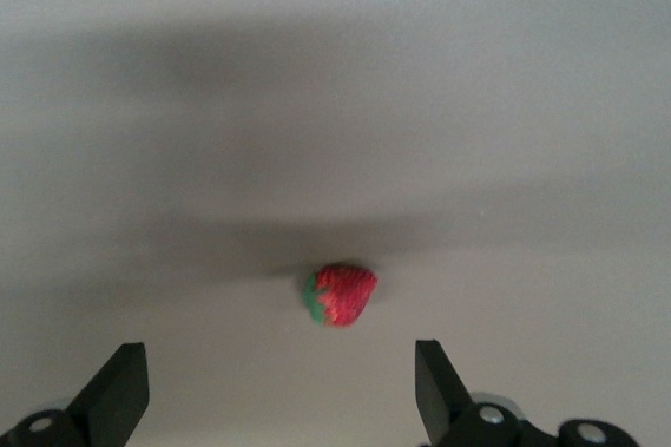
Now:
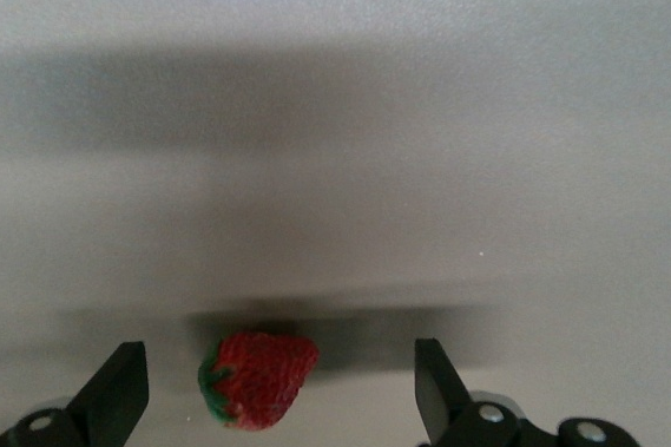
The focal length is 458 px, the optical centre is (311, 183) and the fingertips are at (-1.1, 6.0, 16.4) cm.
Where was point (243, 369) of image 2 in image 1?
[334, 292]
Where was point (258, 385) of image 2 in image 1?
[342, 300]
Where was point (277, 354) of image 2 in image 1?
[352, 281]
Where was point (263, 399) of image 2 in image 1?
[345, 307]
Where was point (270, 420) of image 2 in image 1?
[353, 323]
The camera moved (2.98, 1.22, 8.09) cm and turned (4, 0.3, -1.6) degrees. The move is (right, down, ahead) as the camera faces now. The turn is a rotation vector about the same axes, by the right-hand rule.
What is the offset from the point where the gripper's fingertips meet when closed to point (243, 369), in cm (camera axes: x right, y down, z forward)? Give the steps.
Match in image 1: (334, 292)
Lens distortion: small
Without the rotation = (334, 292) rotated by (-4, -0.3, 1.6) degrees = (328, 327)
Parallax in x = 328 − 243 = 85 px
Pixels from centre = 328 − 311 = 17 px
Depth = (focal length × move right − pixels from centre × move ahead) ÷ parallax = (458 × 2.98 − 17 × 8.09) ÷ 85 = (1364.84 − 137.53) ÷ 85 = 1227.31 ÷ 85 = 14.4 cm
Right of the camera = (x − centre x) × depth ÷ focal length = (243 − 311) × 14.4 ÷ 458 = -2.1 cm
Down from the camera = (y − centre y) × depth ÷ focal length = (369 − 183) × 14.4 ÷ 458 = 5.8 cm
Offset = (right, down, depth) − fingertips = (-2.1, 5.8, 14.4) − (-1.1, 6.0, 16.4) = (-1.0, -0.2, -2.0) cm
Is that point where the fingertips would close? yes
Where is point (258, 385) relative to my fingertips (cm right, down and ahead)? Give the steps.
Match in image 1: (342, 300)
Lens distortion: small
Without the rotation = (342, 300) rotated by (-4, -0.3, 1.6) degrees = (336, 336)
Parallax in x = 336 − 258 = 78 px
Pixels from centre = 336 − 311 = 25 px
Depth = (focal length × move right − pixels from centre × move ahead) ÷ parallax = (458 × 2.98 − 25 × 8.09) ÷ 78 = (1364.84 − 202.25) ÷ 78 = 1162.59 ÷ 78 = 14.9 cm
Right of the camera = (x − centre x) × depth ÷ focal length = (258 − 311) × 14.9 ÷ 458 = -1.7 cm
Down from the camera = (y − centre y) × depth ÷ focal length = (385 − 183) × 14.9 ÷ 458 = 6.6 cm
Offset = (right, down, depth) − fingertips = (-1.7, 6.6, 14.9) − (-1.1, 6.0, 16.4) = (-0.6, 0.6, -1.5) cm
Is that point where the fingertips would close? yes
